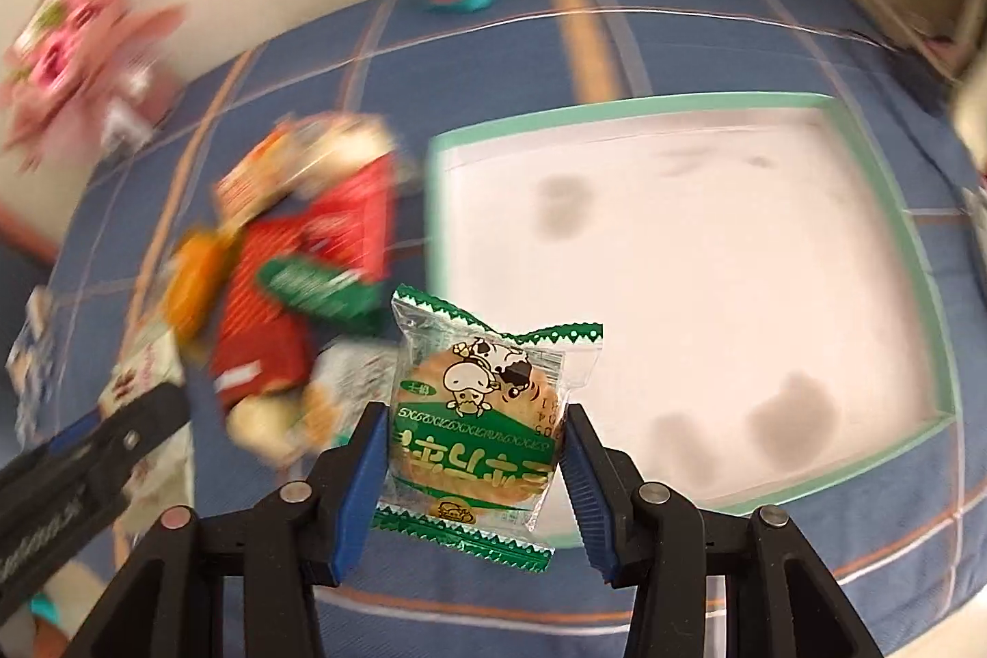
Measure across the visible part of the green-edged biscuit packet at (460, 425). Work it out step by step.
True span ≈ 4.5 cm
Endpoints: (391, 412), (560, 446)
Apparent span = √((560 - 391)² + (446 - 412)²) = 172 px
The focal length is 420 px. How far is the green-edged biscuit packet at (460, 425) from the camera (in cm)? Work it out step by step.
Distance = focal length · true span / apparent span = 420 · 4.5 / 172 = 11.0 cm
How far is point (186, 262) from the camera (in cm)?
25.9
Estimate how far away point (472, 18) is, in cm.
34.1
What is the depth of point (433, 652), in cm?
15.9
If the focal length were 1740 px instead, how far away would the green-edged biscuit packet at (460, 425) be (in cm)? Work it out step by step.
Distance = focal length · true span / apparent span = 1740 · 4.5 / 172 = 45.5 cm
